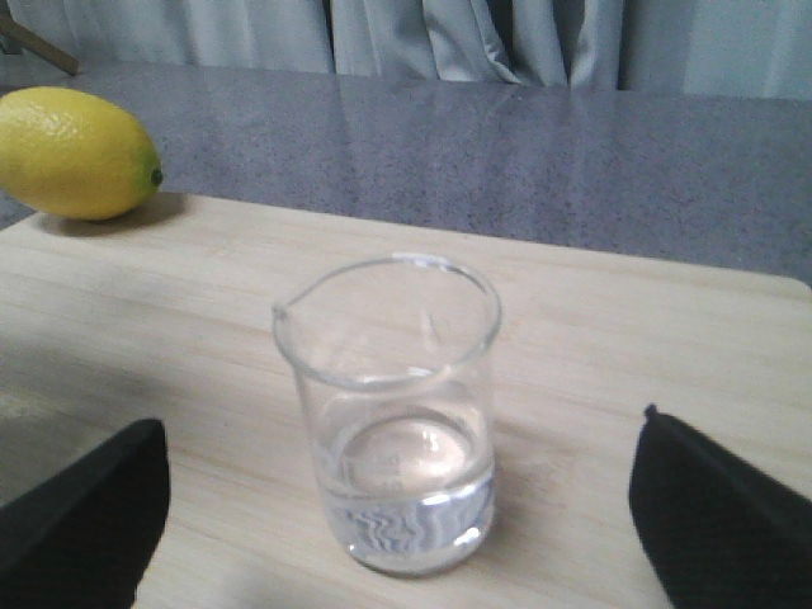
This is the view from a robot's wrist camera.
What left-right and up-down translation of the end effector aligns it with the lemon at (80,159), leaving depth alone? Use a full sentence.
Answer:
The planar move that aligns the end effector with the lemon at (80,159) is 15.0 cm to the left and 2.6 cm up.
Test item: indicate whether the wooden cutting board at (136,316) is located left or right of the gripper. Use a full sentence.
Answer:
To reach the wooden cutting board at (136,316), the hand has to go left.
If the end effector travels 8 cm straight along where it's pointed, does it stop short of the lemon at (80,159)? Yes or no?
Answer:
yes
How far must the end effector move forward until its tips are level with the wooden cutting board at (136,316)? Use a full sentence.
Answer:
The wooden cutting board at (136,316) lies ahead of the gripper tips, along the gripper axis, by 12.8 cm.
